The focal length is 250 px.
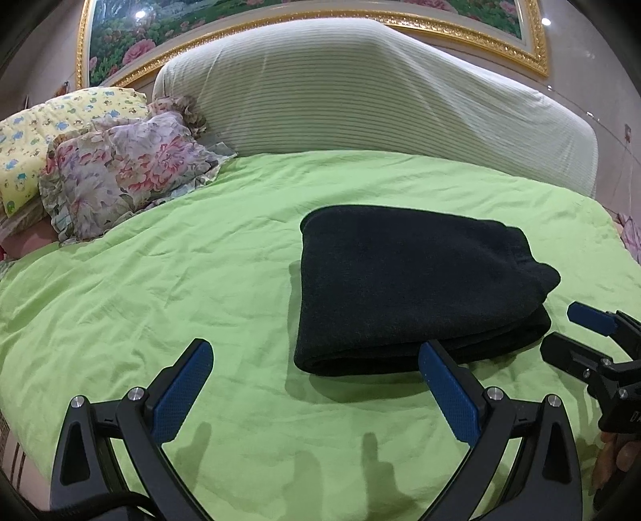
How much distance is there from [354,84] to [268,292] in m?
0.43

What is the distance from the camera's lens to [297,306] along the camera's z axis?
9.33 inches

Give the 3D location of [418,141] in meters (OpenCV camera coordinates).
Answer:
(0.228, -0.284, 0.466)

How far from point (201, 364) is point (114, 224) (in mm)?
456

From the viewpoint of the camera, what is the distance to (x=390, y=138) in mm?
465

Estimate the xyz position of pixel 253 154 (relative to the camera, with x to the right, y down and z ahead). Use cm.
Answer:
(-14.6, -26.8, 52.3)

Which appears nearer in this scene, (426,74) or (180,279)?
(180,279)

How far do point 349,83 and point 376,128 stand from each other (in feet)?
0.37

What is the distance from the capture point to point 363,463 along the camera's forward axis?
0.413 feet

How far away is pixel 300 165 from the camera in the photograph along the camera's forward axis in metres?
0.43

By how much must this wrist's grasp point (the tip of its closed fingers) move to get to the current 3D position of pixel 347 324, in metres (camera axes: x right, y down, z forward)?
(0.020, 0.000, 0.020)

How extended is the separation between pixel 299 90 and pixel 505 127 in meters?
0.55

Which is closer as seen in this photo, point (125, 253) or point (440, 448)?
point (440, 448)

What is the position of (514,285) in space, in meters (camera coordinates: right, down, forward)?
(0.168, 0.015, 0.159)

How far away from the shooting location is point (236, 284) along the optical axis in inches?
10.26

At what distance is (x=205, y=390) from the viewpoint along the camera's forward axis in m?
0.17

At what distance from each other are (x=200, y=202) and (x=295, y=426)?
1.226ft

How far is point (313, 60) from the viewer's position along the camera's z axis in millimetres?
362

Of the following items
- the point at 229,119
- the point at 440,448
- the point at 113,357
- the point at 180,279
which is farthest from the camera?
the point at 229,119

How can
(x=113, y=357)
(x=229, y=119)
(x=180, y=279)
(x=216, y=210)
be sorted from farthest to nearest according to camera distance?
1. (x=229, y=119)
2. (x=216, y=210)
3. (x=180, y=279)
4. (x=113, y=357)

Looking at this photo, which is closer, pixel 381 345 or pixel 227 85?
pixel 381 345

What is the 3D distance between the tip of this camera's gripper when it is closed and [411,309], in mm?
67

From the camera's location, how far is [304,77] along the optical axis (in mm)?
389

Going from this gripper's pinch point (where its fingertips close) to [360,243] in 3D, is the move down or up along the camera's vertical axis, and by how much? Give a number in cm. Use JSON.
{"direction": "up", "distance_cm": 5.5}

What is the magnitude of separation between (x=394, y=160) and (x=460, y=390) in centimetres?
49.9

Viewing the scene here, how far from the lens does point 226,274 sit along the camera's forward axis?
0.897 ft

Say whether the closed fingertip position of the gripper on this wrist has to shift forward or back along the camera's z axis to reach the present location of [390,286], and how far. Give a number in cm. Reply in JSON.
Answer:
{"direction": "forward", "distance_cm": 3.6}
